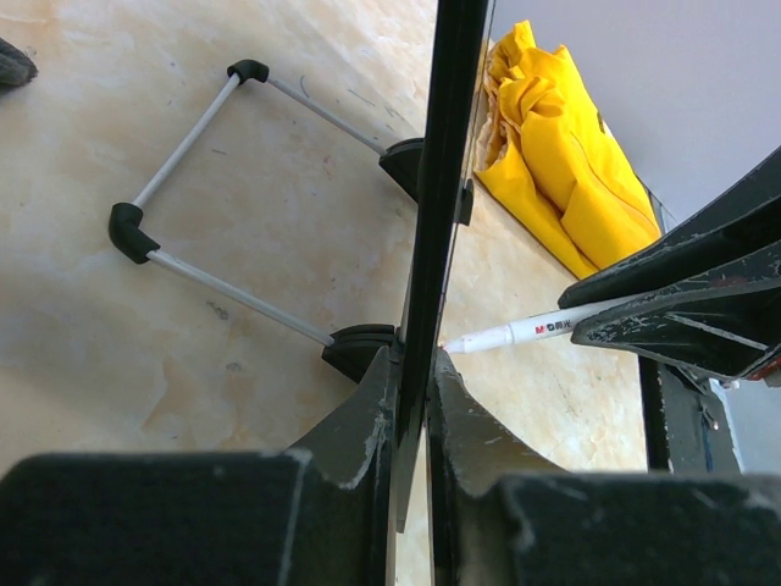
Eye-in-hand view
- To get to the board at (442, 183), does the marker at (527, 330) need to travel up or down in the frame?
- Up.
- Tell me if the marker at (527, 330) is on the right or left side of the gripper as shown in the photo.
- Right.
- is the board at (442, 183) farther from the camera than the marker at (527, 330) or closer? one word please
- Closer.
